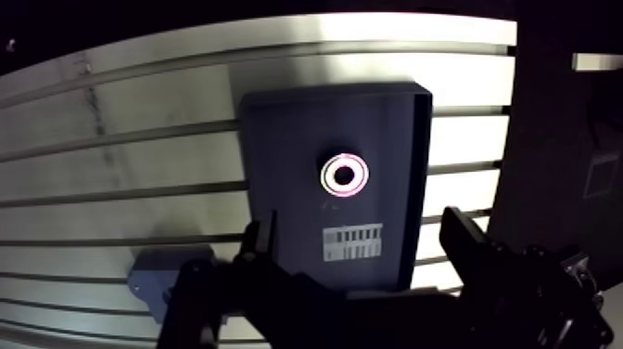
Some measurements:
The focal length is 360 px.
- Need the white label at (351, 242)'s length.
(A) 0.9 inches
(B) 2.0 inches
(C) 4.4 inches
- (B) 2.0 inches
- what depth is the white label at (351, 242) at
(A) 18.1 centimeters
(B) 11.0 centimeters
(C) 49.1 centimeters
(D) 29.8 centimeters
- (D) 29.8 centimeters
